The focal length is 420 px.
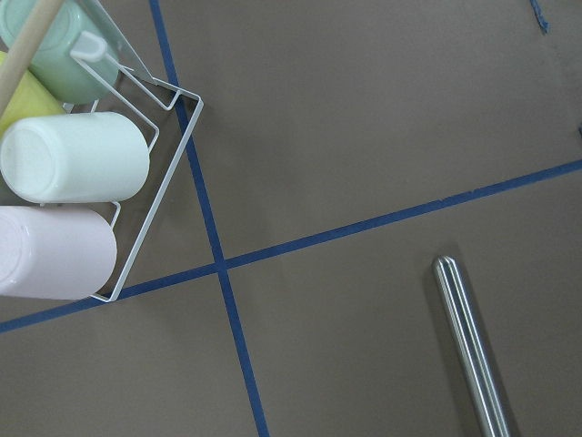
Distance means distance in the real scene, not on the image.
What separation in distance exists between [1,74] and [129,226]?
0.193 m

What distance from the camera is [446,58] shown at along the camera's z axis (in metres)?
0.453

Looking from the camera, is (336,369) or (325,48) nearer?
(336,369)

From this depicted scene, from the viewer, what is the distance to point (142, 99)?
45.1cm

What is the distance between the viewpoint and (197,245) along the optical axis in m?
0.432

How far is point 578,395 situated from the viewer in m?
0.406

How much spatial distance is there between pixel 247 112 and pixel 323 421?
321 mm

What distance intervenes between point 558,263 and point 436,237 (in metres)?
0.124

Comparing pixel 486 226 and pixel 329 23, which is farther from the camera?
pixel 329 23

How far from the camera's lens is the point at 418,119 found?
445 mm

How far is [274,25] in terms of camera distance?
461 millimetres

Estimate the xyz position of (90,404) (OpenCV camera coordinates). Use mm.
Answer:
(-197, 180, 413)

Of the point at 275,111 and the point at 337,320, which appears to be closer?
the point at 337,320

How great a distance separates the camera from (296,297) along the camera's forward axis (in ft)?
1.389

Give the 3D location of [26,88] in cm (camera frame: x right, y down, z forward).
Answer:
(-19.0, -9.5, 30.2)

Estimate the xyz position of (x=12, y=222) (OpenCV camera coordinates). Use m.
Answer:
(-0.181, 0.001, 0.273)

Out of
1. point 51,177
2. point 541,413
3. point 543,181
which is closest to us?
point 51,177

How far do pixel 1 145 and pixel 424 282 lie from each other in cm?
37.5

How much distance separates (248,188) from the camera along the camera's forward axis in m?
0.439

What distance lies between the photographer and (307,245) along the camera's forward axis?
1.411ft

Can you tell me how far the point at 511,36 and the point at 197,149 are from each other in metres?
0.358

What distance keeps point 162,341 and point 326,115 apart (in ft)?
0.937

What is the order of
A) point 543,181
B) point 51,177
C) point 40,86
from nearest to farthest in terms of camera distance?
point 51,177, point 40,86, point 543,181
